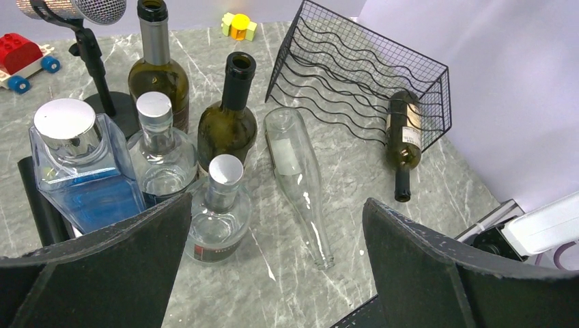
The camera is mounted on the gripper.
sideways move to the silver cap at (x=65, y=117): left by 14.1 cm
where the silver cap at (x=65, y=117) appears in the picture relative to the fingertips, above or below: above
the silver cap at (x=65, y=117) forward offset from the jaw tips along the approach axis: 6.3 cm
